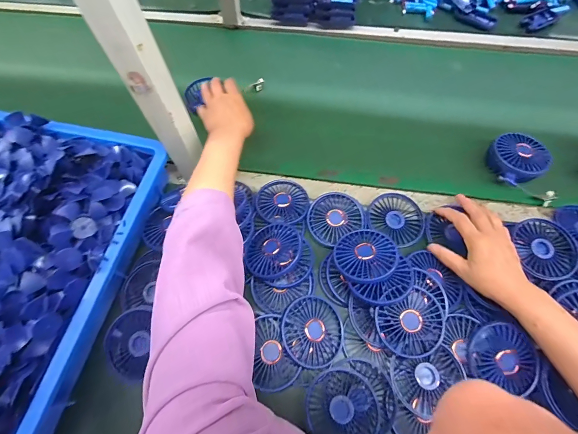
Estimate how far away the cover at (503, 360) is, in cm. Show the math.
Edges: (509, 323), (510, 393)
Actual span ≈ 8.8 cm
Span in pixels = √((510 - 509)² + (393 - 323)²) = 70 px
Focal length ≈ 320 px
Distance = focal length · actual span / span in pixels = 320 · 8.8 / 70 = 40.2 cm
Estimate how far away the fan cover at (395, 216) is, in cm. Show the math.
Edges: (368, 219), (424, 219)
Actual span ≈ 9.2 cm
Span in pixels = 424 - 368 = 56 px
Distance = focal length · actual span / span in pixels = 320 · 9.2 / 56 = 52.6 cm
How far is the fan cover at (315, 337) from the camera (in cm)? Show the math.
Edges: (311, 295), (311, 370)
Actual span ≈ 10.1 cm
Span in pixels = 370 - 295 = 75 px
Distance = focal length · actual span / span in pixels = 320 · 10.1 / 75 = 43.1 cm
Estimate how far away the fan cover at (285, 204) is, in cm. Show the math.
Edges: (254, 202), (310, 202)
Actual span ≈ 9.3 cm
Span in pixels = 310 - 254 = 56 px
Distance = focal length · actual span / span in pixels = 320 · 9.3 / 56 = 53.1 cm
